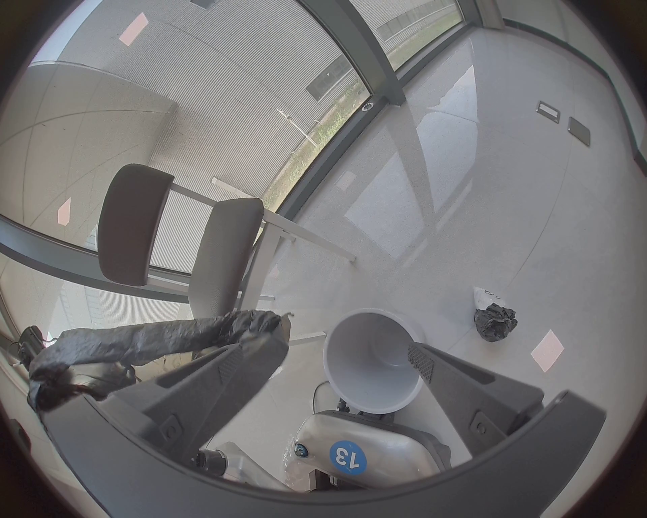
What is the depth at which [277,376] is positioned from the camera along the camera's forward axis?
29.97 inches

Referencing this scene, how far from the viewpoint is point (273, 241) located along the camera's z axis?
385 mm

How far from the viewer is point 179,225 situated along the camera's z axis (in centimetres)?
67.5

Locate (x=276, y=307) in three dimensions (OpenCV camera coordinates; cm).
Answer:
(-24.9, 25.3, 87.2)

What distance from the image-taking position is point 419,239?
1.751 feet

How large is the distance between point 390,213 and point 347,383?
22.20 inches

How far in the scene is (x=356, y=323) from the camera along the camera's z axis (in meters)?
0.416

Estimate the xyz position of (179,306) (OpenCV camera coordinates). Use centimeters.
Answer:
(-94.7, 30.9, 91.5)

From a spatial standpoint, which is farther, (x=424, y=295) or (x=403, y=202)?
(x=403, y=202)

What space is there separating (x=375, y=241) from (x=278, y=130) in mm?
646

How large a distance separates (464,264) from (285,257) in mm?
779

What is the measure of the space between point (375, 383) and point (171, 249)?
1.043 m

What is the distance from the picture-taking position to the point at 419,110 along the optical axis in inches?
23.79

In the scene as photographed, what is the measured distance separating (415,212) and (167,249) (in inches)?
44.55

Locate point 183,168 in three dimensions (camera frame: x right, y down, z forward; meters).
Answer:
(-0.583, -0.375, 0.548)

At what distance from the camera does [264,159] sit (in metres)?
0.721

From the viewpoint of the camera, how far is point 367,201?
2.250 ft

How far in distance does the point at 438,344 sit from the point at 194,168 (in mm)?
1092

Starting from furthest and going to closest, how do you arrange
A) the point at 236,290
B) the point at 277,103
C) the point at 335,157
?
the point at 335,157
the point at 277,103
the point at 236,290

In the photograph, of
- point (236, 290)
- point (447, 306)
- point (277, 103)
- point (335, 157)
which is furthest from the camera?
point (335, 157)

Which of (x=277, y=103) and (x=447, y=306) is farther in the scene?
(x=277, y=103)

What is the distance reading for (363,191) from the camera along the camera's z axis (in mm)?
709
